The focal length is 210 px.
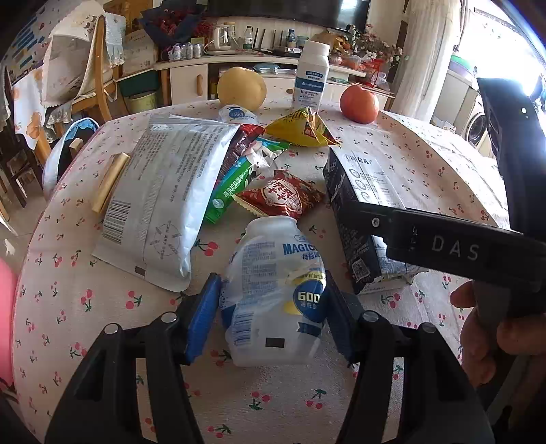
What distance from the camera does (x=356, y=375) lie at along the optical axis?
9.5 centimetres

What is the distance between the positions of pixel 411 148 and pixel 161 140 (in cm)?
38.8

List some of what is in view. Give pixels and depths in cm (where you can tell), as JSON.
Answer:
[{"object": "crumpled small bottle", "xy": [237, 114]}, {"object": "wooden chair", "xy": [99, 78]}, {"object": "yellow chip bag", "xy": [300, 128], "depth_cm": 21.8}, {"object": "crushed white plastic bottle", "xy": [273, 290], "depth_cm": 9.8}, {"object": "green wrapper", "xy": [232, 187], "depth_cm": 16.1}, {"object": "big white bag", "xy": [167, 198], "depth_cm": 12.7}]

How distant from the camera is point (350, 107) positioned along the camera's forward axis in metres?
0.322

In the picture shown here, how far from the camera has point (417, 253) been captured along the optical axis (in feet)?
0.227

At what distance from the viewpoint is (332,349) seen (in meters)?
0.107

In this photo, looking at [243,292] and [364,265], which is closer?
[243,292]

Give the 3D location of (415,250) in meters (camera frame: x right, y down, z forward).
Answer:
(0.059, 0.011, 0.070)

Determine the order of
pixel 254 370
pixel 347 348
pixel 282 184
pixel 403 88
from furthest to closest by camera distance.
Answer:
1. pixel 403 88
2. pixel 282 184
3. pixel 254 370
4. pixel 347 348

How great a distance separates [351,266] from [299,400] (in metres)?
0.097

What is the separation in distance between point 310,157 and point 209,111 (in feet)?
0.646

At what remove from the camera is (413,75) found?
1.058m

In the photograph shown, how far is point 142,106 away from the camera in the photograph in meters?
1.063

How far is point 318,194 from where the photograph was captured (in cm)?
18.3

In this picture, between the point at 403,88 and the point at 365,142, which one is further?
the point at 403,88

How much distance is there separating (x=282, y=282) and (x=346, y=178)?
0.103 meters

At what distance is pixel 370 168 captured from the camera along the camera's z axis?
0.174 metres

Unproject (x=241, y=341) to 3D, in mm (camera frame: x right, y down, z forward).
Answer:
(-13, 53, 83)
